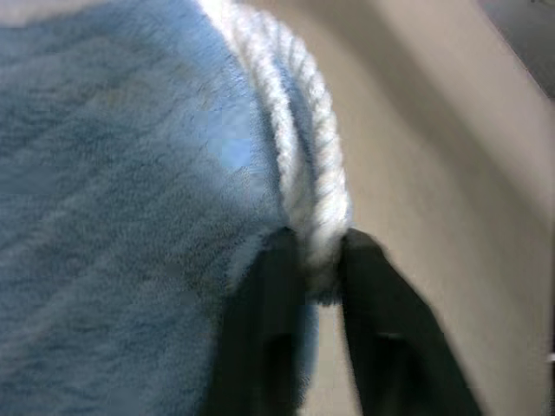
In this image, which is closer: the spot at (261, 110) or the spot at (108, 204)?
The spot at (108, 204).

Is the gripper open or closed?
The gripper's dark fingers are closed on the white cord.

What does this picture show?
A dark two-fingered gripper pinches a thick white cord beside soft blue fabric, above a plain beige surface.

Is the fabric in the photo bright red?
No, the fabric is blue.

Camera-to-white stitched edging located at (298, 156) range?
~9.6cm.

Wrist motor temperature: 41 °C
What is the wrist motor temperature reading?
41 °C

